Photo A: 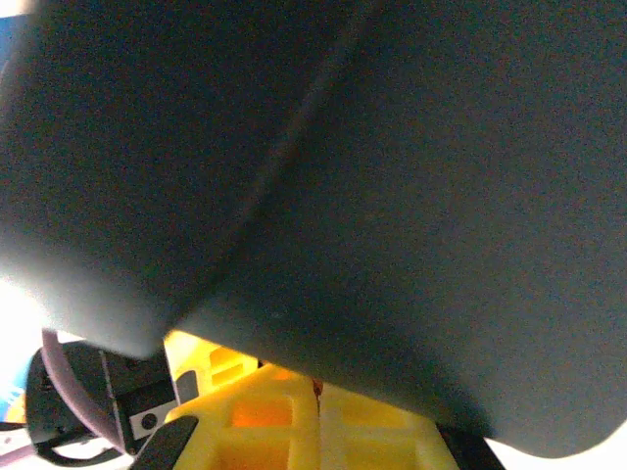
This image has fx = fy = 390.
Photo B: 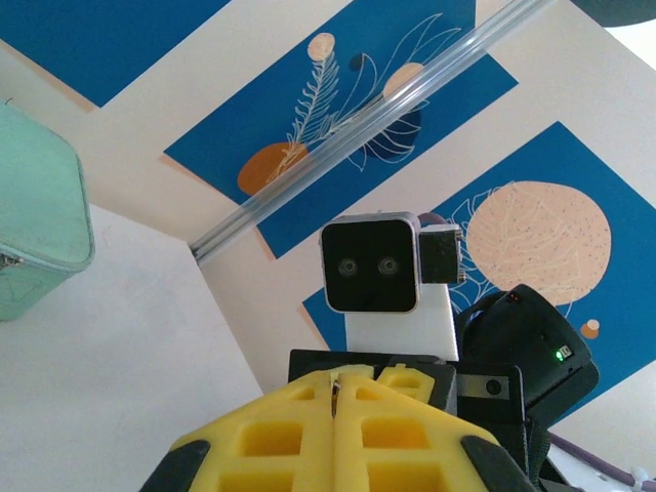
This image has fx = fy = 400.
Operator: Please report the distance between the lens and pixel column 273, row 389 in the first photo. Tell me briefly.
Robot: Depth: 7.3 cm.
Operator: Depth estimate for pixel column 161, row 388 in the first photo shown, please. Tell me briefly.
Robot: The depth is 15.5 cm.
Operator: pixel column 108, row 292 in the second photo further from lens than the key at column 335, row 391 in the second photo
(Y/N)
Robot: Y
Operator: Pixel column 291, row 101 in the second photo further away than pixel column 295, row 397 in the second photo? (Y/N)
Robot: Y
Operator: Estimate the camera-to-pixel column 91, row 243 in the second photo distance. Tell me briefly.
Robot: Somewhere near 39.6 cm.
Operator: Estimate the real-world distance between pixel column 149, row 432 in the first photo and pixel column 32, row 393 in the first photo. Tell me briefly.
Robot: About 9.3 cm apart.
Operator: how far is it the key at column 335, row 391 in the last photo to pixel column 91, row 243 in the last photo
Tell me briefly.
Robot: Approximately 39.5 cm.
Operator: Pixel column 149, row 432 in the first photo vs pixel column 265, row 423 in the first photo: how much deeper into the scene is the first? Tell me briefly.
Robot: My estimate is 7.9 cm.
